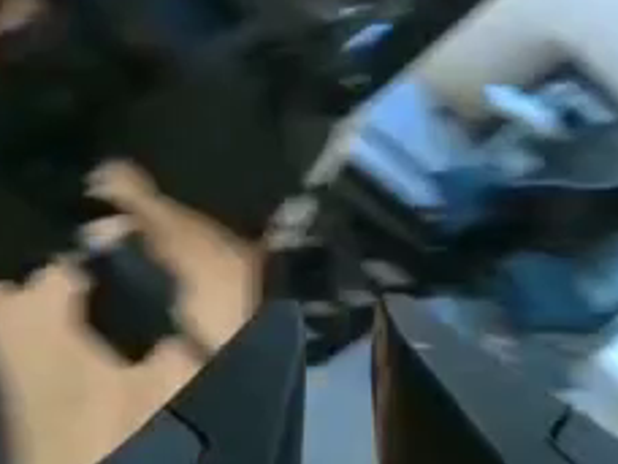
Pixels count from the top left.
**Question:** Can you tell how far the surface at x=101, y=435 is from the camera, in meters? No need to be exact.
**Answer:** It's roughly 0.53 m from the lens.

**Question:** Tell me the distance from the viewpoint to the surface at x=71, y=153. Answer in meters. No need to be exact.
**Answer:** It's roughly 0.31 m from the lens.

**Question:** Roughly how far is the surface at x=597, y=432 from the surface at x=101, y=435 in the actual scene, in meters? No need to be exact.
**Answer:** I get 0.49 m.

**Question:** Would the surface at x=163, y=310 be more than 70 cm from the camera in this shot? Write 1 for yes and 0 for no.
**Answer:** 0

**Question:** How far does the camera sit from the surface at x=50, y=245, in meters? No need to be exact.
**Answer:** 0.31 m, roughly.

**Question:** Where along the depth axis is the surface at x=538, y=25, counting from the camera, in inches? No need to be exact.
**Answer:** The camera is 136 in from the surface at x=538, y=25.

